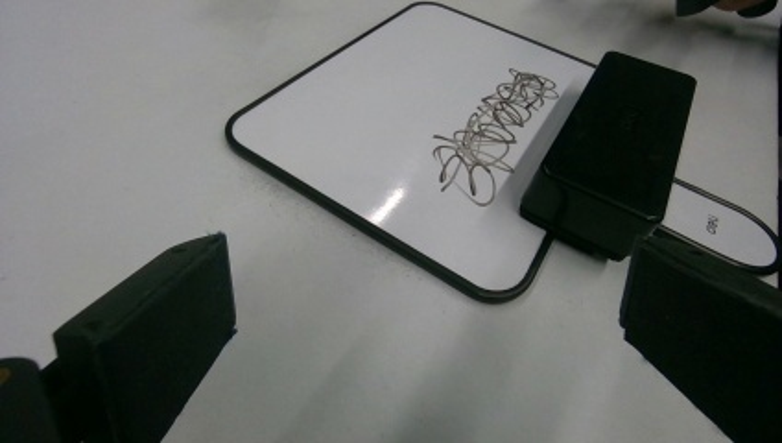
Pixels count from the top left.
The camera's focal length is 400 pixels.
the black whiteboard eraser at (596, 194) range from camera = 15.3 centimetres.
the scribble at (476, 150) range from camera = 20.5 centimetres.
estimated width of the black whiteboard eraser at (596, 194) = 4.8 centimetres.
